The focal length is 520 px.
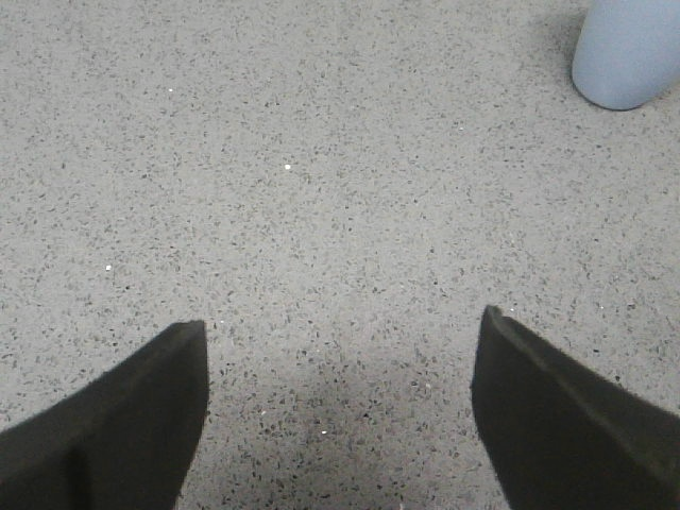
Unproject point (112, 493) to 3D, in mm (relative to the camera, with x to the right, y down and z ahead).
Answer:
(-33, 37, 75)

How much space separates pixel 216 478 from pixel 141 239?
0.432 feet

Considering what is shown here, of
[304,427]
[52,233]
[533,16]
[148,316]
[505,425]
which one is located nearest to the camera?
[505,425]

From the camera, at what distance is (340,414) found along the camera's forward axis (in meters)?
0.25

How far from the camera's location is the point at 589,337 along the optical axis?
0.27m

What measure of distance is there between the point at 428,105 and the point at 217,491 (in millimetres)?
253

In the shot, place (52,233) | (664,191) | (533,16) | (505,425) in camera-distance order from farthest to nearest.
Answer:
(533,16)
(664,191)
(52,233)
(505,425)

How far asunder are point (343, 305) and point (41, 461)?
0.716ft

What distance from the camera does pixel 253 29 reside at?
1.213ft

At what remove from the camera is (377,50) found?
36.4 centimetres

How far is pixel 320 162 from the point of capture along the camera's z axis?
319 mm

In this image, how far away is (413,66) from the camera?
358 mm

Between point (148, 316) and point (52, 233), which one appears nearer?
point (148, 316)

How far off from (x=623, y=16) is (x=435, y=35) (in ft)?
0.40

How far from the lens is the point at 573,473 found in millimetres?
78

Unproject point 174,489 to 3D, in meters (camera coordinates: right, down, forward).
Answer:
(-0.030, 0.047, 0.095)

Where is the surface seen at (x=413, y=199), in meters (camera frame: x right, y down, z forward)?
(0.043, -0.019, 0.309)

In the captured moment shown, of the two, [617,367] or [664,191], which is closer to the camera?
[617,367]

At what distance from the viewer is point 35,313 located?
0.886ft

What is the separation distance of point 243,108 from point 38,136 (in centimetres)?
12.5

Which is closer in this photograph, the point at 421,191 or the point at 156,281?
the point at 156,281

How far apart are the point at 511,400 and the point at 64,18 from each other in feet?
1.30

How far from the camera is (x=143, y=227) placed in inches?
11.59
